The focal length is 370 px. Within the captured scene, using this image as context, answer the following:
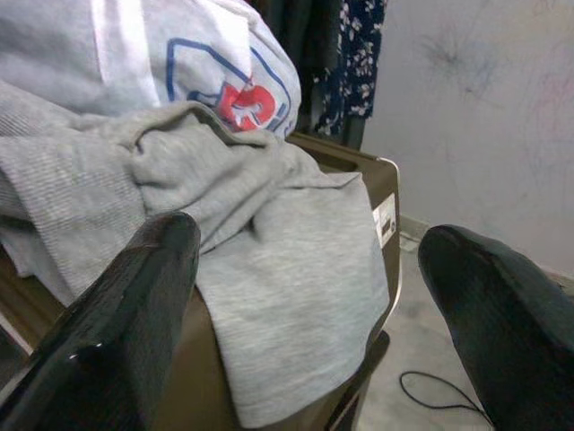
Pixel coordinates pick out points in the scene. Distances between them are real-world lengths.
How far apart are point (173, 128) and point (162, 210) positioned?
5.1 cm

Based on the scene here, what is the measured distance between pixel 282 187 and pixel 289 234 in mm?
55

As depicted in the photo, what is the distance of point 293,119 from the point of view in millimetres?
469

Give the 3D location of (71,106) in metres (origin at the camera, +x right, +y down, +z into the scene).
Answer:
(-0.165, -0.082, 0.276)

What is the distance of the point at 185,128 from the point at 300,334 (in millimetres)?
150

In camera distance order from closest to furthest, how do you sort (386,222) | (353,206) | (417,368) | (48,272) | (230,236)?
(48,272) < (230,236) < (353,206) < (386,222) < (417,368)

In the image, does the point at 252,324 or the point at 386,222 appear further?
the point at 386,222

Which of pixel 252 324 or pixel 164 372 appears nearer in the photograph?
pixel 164 372

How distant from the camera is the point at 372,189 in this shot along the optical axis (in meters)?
0.395

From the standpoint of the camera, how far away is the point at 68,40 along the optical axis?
27.8cm

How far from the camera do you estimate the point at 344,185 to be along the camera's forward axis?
0.342 meters

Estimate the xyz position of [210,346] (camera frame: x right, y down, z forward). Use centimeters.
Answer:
(-4.6, 7.7, 21.4)

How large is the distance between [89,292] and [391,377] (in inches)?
43.21

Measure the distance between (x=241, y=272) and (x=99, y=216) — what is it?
3.72 inches

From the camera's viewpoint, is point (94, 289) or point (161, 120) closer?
point (94, 289)

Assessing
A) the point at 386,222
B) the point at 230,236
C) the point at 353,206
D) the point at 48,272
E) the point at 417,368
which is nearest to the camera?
the point at 48,272

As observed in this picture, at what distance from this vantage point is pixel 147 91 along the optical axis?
0.291 m

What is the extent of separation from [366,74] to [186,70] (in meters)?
0.983

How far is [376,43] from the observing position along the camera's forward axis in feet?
3.778

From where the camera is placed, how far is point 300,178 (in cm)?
32.8

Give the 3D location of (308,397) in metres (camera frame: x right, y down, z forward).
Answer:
(0.013, 0.116, 0.231)

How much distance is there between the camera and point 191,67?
31.4 cm

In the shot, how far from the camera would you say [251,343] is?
22.2 centimetres
